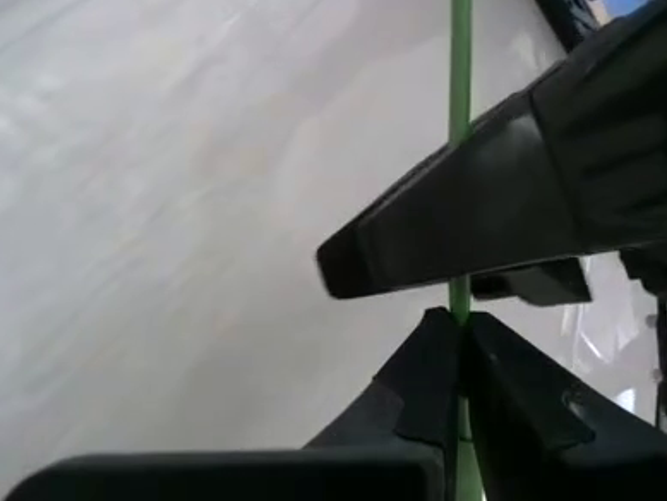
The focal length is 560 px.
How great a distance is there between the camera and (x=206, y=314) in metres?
0.218

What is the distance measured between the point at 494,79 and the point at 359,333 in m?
0.242

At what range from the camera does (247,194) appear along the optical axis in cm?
24.2

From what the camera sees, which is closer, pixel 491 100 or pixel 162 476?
pixel 162 476

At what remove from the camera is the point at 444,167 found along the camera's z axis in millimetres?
105

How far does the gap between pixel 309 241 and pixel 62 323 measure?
0.106 m

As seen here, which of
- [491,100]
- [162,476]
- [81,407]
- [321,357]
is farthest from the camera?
[491,100]

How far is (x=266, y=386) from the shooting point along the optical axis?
22.7cm

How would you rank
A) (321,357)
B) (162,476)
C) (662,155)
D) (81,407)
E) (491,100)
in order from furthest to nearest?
(491,100) > (321,357) > (81,407) > (662,155) > (162,476)

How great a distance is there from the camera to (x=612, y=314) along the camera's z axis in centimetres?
44.2

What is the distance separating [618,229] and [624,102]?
0.079ft

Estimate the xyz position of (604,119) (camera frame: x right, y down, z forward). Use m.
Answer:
(0.051, -0.025, 0.099)

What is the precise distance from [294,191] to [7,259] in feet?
0.378

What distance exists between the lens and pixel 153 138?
0.220 meters

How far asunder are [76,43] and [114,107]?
0.025m

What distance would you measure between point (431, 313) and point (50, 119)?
156 millimetres

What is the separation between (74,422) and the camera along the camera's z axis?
0.596 feet

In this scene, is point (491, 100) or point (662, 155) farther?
point (491, 100)

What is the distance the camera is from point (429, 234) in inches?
4.19

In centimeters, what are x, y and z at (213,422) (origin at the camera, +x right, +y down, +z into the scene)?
(-4.3, 6.2, 21.0)

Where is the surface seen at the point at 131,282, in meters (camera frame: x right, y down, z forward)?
(-0.069, 0.011, 0.203)

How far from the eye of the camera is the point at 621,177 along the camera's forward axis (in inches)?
3.91

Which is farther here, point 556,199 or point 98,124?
point 98,124
